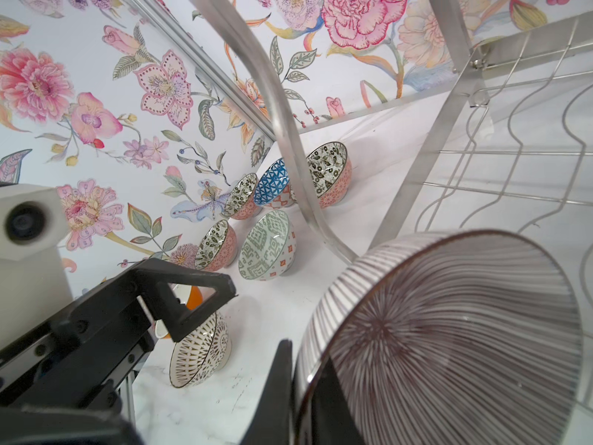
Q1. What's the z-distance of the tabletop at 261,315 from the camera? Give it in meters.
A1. 0.412 meters.

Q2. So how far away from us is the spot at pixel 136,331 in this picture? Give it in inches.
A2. 7.7 inches.

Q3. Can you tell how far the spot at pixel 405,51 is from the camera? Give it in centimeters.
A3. 40.3 centimeters.

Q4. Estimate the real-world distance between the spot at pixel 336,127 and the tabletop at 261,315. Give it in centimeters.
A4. 39.9 centimeters.

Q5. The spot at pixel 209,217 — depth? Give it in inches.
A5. 29.3 inches.

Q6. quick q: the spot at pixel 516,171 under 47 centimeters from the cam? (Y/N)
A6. Y.

